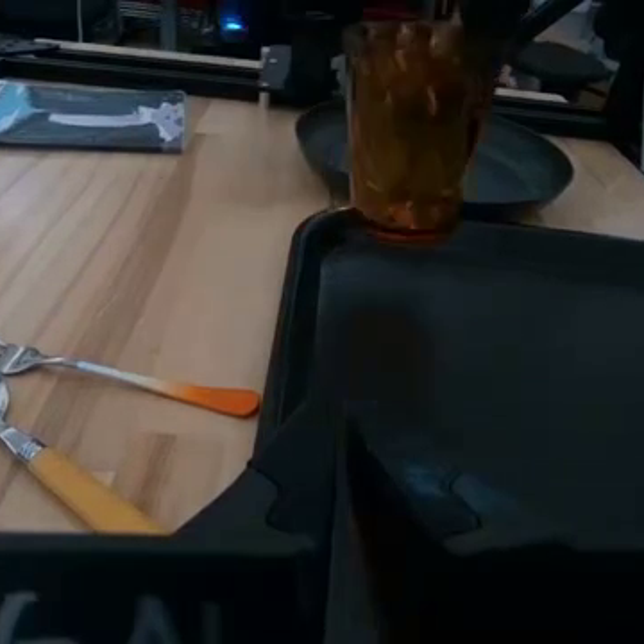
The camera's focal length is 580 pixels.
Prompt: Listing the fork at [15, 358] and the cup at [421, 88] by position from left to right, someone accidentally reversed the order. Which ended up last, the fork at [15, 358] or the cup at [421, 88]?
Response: the fork

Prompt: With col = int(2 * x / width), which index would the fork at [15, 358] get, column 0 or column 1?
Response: column 0

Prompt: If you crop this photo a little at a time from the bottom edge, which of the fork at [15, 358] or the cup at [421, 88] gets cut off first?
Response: the fork

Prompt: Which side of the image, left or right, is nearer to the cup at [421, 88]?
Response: right

